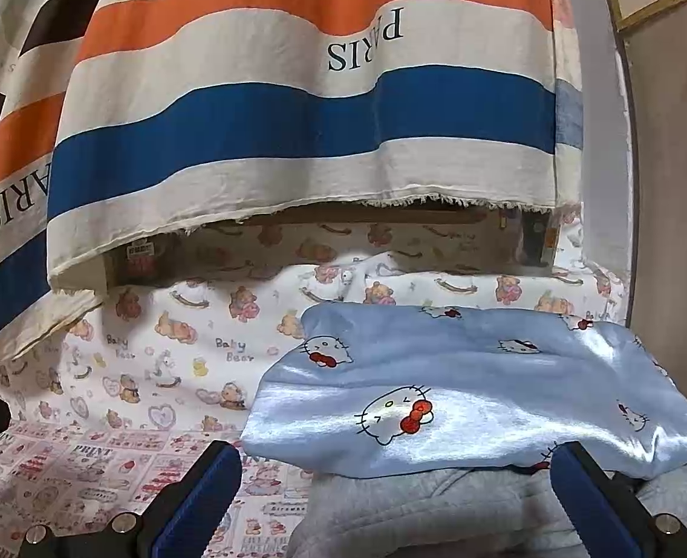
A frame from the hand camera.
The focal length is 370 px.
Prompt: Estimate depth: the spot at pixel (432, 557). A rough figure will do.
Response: 123 mm

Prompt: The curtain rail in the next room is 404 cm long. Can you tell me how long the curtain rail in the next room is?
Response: The curtain rail in the next room is 404 cm long.

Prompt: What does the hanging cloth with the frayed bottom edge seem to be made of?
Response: It seems to be made of a coarse woven fabric.

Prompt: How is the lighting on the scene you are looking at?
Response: Uneven, with bright highlights and some shadows

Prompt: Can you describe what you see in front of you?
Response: A light blue cloth with a cartoon cat print lies folded on top of grey fabric between two dark gripper fingers, with a bear-patterned covering behind it and striped cloth hanging above.

